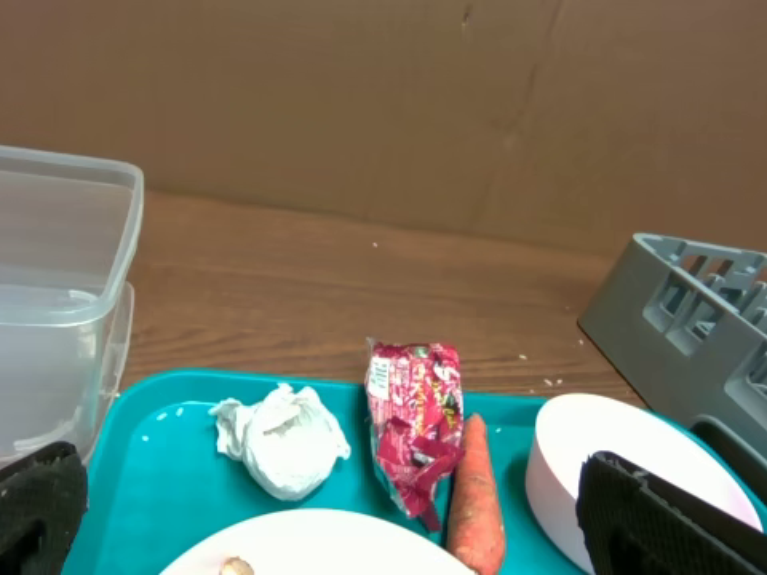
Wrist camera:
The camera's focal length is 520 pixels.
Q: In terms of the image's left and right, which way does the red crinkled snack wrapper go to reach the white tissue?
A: Left.
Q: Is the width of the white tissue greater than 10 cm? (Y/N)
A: N.
